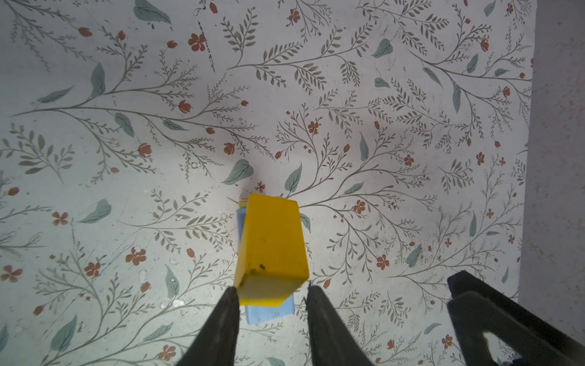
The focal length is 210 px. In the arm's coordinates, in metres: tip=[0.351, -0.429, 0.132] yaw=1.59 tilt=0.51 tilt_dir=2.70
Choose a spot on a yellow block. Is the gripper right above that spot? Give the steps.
Yellow block: at (273, 266)
Going straight down, the gripper lands at: (244, 230)
Error right in the image ≈ -0.004 m
Error up in the image ≈ 0.018 m (measured in the arm's xy plane; from this camera angle, the point appears below the landing spot)
Image right, in the arm's axes = (cos(yaw), sin(yaw)) = (cos(1.59), sin(1.59)) = (-0.019, 1.000)
Image up, in the arm's axes = (-sin(yaw), cos(yaw)) = (-1.000, -0.019)
Move = error right × image right + error up × image up = -0.004 × (-0.019, 1.000) + 0.018 × (-1.000, -0.019) = (-0.018, -0.004) m
Target = tip + move = (0.351, -0.429) + (-0.018, -0.004) = (0.333, -0.433) m
Length of the move = √((-0.018)² + (-0.004)²) = 0.018 m
Lined up (within 0.02 m)? 0.018 < 0.02, so yes
